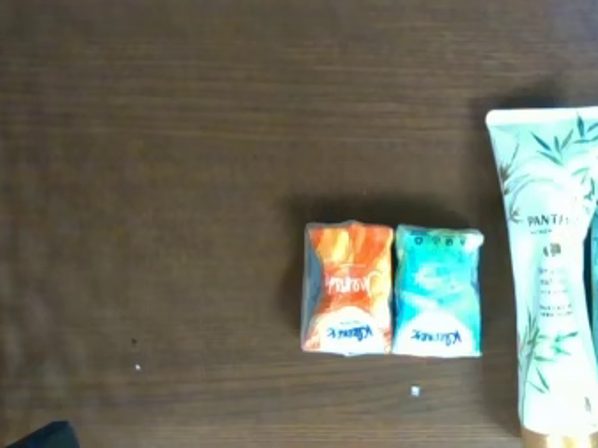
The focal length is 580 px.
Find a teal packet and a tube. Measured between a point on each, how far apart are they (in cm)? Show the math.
Teal packet: at (437, 252), depth ≈ 32.5 cm
Tube: at (552, 142), depth ≈ 32.1 cm
Gap in the image plane ≈ 8.9 cm
Depth gap = 32.5 - 32.1 = 0.4 cm
Straight-line distance = sqrt(gap in the image plane^2 + depth gap^2) = sqrt(8.9^2 + 0.4^2) = 8.9 cm
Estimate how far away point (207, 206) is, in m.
0.352
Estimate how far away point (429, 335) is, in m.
0.328
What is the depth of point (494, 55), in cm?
35.3
